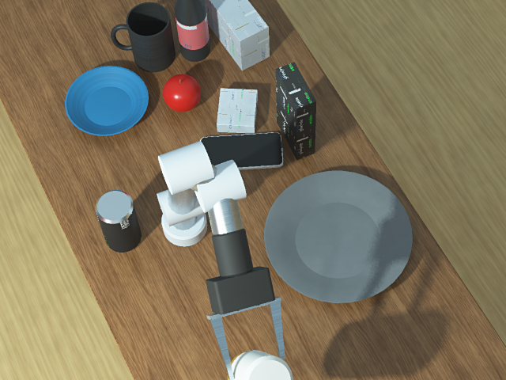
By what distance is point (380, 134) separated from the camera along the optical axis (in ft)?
9.617

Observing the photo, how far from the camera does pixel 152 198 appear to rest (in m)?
2.051

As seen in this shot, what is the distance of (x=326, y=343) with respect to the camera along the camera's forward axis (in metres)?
1.901

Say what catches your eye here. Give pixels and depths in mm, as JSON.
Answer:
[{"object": "plate", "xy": [107, 100], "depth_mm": 2154}]

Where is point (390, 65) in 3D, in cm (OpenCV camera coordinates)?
(37.9, -34.2, 303.9)

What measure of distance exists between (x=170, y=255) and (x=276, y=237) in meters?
0.194

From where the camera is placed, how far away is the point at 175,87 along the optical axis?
2090 millimetres

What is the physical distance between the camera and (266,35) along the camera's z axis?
213.0cm

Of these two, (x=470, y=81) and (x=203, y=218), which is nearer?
(x=203, y=218)

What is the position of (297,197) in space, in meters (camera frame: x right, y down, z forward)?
(0.082, 0.014, 2.024)

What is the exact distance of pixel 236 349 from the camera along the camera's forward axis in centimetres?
190.1

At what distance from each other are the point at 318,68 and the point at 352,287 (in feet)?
1.571

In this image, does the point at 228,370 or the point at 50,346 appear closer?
the point at 228,370

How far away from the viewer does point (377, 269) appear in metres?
1.956

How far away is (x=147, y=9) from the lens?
2144mm

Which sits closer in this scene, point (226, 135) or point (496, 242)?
point (226, 135)

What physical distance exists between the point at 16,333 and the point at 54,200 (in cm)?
74.5

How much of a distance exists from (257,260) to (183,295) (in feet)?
0.480
